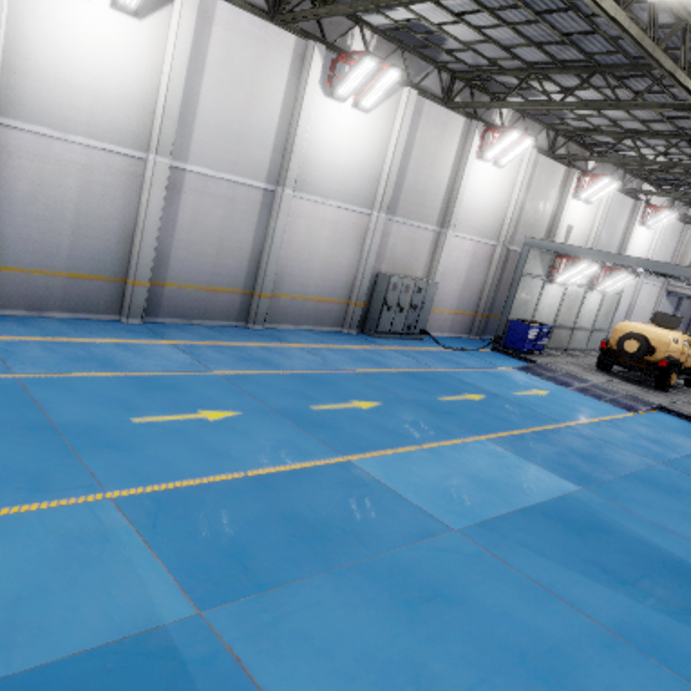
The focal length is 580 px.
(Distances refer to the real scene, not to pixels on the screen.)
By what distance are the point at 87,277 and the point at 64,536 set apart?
29.3 feet

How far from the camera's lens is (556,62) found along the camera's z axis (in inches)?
667

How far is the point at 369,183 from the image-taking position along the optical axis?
733 inches

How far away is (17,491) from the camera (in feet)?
19.5

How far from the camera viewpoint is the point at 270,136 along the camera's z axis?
1538 cm

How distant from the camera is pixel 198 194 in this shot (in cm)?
1437

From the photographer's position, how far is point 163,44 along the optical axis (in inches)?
494

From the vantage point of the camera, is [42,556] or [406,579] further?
[406,579]

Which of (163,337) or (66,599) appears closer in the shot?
(66,599)

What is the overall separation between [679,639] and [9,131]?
1346 centimetres

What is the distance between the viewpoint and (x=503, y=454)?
1162cm

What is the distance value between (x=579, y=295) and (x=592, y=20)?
15.0 metres

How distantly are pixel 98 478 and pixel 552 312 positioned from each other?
22.6 meters

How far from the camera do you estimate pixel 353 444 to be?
396 inches

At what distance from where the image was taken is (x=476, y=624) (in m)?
6.15

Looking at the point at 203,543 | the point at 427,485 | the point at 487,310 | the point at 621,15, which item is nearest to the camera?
the point at 203,543

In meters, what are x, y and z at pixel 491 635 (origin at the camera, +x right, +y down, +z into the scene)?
(1.38, 2.85, 6.05)

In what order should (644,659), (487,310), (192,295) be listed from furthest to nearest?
(487,310) → (192,295) → (644,659)

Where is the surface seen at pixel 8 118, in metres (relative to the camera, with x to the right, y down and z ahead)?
(-6.85, -4.60, 10.76)

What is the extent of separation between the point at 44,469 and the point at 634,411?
676 inches

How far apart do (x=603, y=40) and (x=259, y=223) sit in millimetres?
9622

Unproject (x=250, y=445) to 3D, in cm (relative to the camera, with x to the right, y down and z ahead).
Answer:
(-150, 153, 880)
